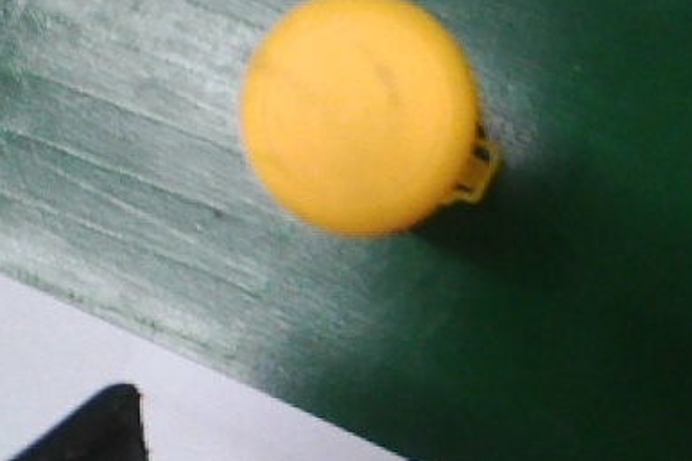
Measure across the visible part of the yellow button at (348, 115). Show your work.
True span ≈ 2.9 cm
Edges: (246, 148), (472, 76)
Span in the image = √((472 - 246)² + (148 - 76)²) = 237 px
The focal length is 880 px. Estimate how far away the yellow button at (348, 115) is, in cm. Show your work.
Distance = focal length · true span / span in the image = 880 · 2.9 / 237 = 10.8 cm
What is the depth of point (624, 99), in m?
0.210
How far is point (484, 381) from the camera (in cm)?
21.1
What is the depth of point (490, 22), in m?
0.210
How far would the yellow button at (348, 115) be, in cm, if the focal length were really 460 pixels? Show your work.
Distance = focal length · true span / span in the image = 460 · 2.9 / 237 = 5.6 cm
